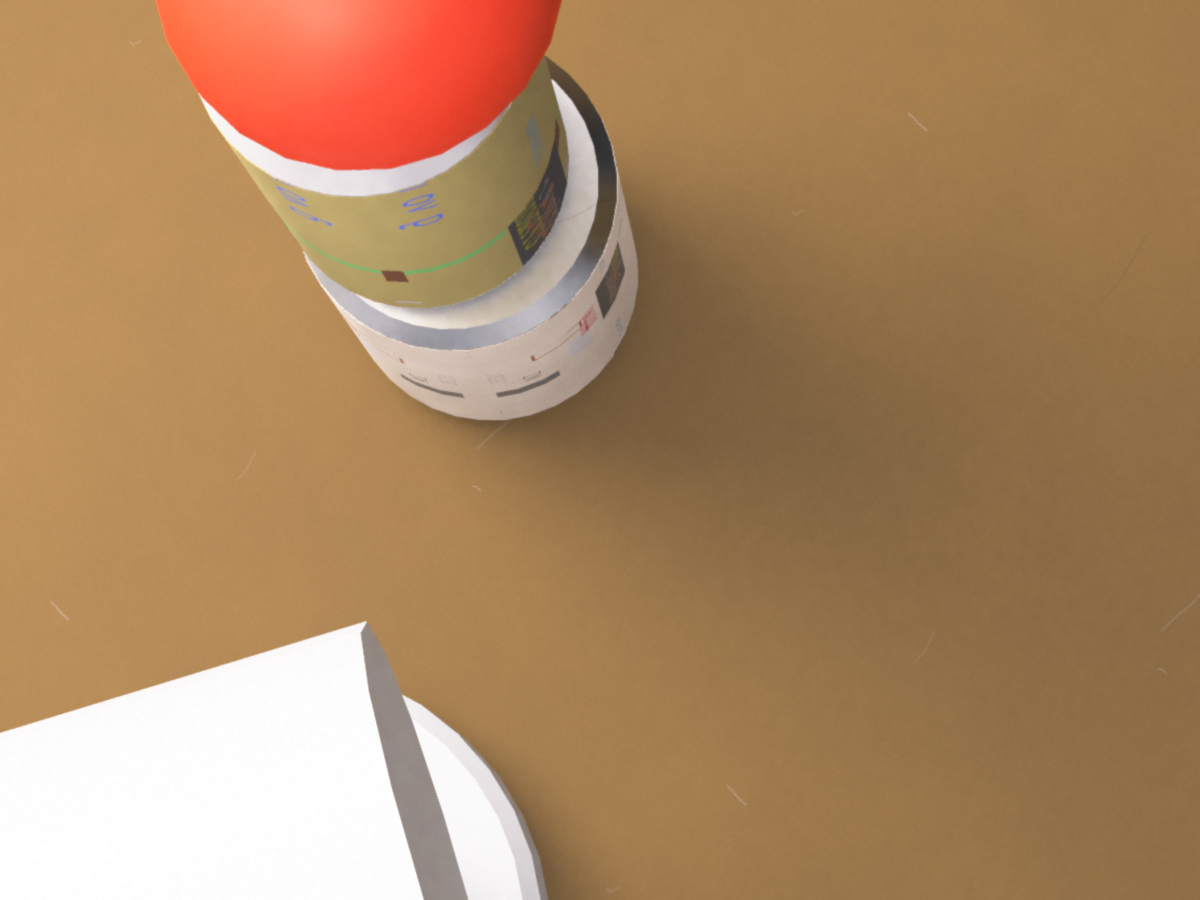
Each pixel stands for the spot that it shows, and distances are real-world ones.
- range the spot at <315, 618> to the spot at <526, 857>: 89 millimeters
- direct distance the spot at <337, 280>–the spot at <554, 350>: 68 millimeters
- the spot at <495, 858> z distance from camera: 828 millimeters
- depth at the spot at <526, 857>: 831 millimeters
